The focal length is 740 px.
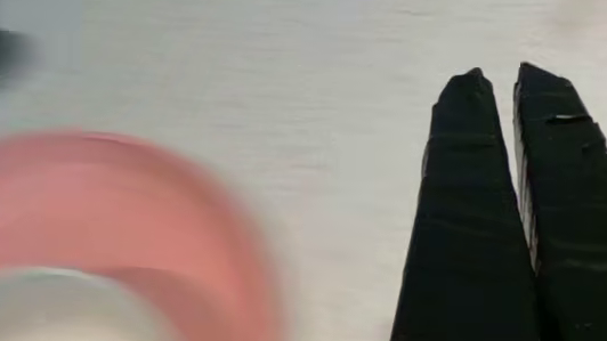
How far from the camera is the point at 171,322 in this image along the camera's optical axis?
30.8 centimetres

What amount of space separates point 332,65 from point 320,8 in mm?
39

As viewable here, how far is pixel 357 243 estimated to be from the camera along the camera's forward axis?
310mm

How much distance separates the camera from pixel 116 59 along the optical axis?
0.392m

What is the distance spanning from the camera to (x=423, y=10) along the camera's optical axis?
0.365 meters

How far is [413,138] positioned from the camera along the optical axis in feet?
1.075

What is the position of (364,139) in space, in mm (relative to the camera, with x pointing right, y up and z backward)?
(28, 14, -334)

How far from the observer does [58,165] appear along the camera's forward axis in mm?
342

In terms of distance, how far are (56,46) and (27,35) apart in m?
0.020

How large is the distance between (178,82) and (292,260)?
11.5 centimetres

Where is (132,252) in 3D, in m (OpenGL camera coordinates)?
(-0.068, -0.033, -0.325)

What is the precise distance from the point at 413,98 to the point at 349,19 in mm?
61

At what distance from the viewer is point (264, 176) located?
33.6 cm

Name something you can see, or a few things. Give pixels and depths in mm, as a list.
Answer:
- pink bowl [197, 226]: 318 mm

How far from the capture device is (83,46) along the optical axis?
402 millimetres
